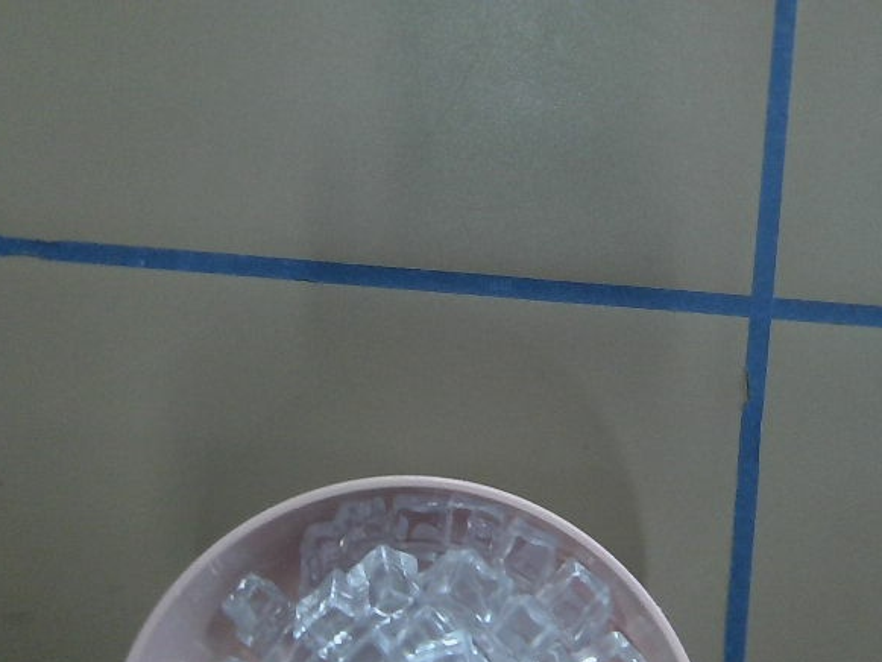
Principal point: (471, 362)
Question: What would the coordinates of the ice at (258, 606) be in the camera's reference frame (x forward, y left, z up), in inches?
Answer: [11.1, 3.3, -3.9]

